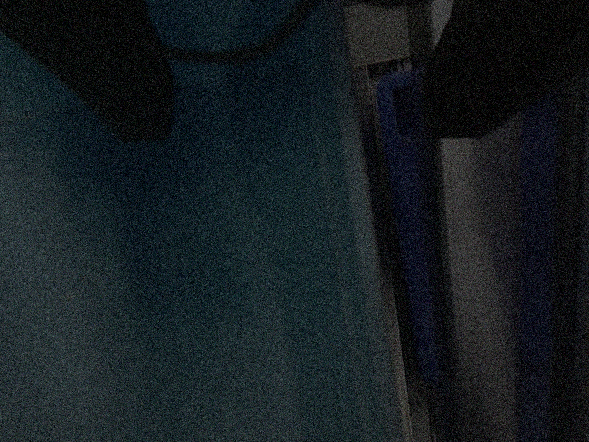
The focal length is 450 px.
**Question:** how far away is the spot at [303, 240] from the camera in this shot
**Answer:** 0.213 metres

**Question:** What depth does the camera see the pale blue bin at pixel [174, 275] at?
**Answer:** 0.215 metres

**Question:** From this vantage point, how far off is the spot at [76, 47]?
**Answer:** 0.078 metres

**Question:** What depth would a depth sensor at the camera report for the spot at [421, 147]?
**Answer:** 0.222 metres

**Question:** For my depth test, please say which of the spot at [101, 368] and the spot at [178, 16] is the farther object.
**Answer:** The spot at [101, 368]

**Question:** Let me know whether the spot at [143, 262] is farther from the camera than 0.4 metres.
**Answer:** No

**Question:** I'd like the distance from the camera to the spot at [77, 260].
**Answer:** 0.215 metres

